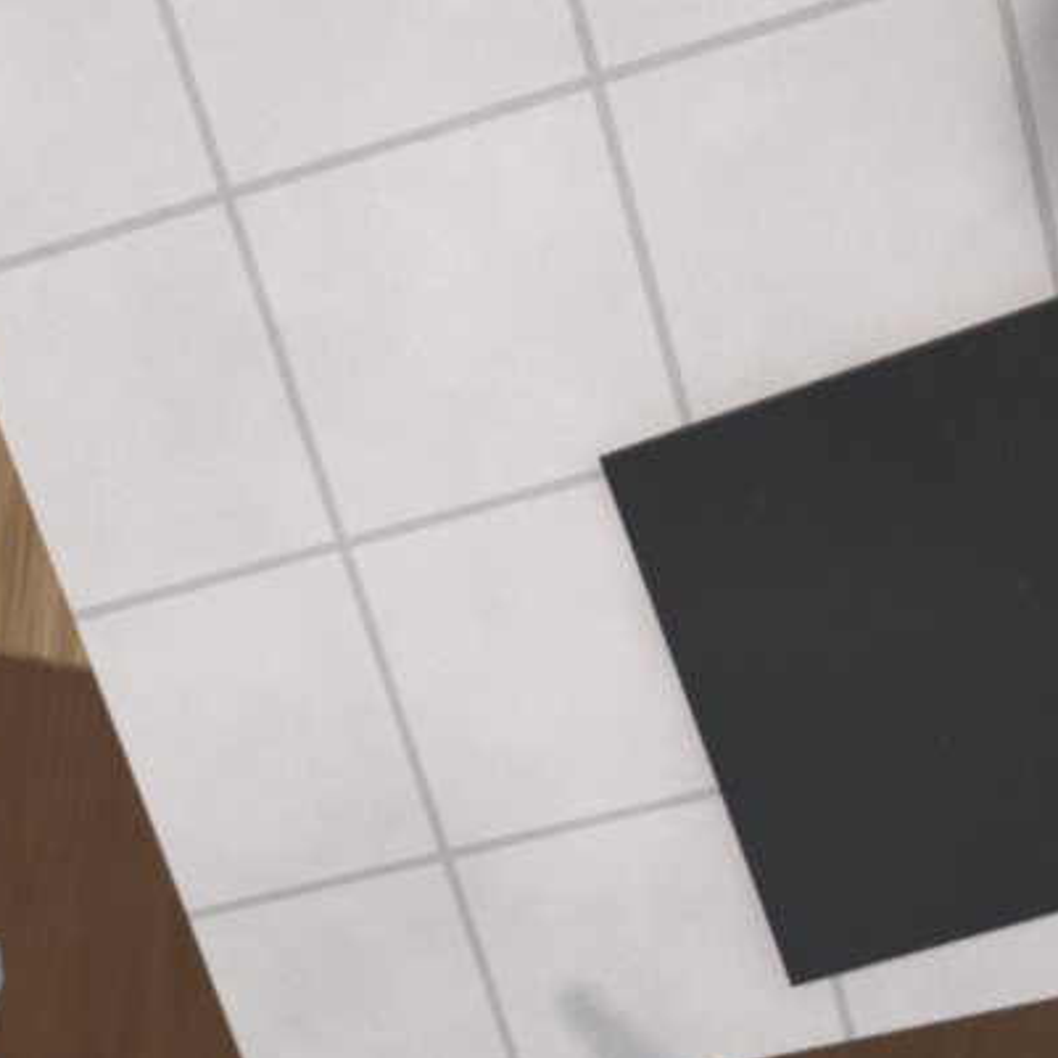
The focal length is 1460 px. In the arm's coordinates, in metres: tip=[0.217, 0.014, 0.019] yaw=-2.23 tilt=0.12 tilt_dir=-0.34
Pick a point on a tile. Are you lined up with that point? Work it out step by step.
Tile: pixel (982, 613)
Going straight down, the gripper lands at: (587, 639)
Error right in the image ≈ 0.051 m
Error up in the image ≈ 0.005 m
Image right, in the arm's axes = (cos(yaw), sin(yaw)) = (cos(-2.23), sin(-2.23)) = (-0.612, -0.790)
Image up, in the arm's axes = (-sin(yaw), cos(yaw)) = (0.790, -0.612)
Move = error right × image right + error up × image up = 0.051 × (-0.612, -0.790) + 0.005 × (0.790, -0.612) = (-0.027, -0.043) m
New position = tip + move = (0.217, 0.014) + (-0.027, -0.043) = (0.190, -0.029) m
Distance to move = √((-0.027)² + (-0.043)²) = 0.051 m
Lined up (within 0.02 m)? 0.051 ≥ 0.02, so no
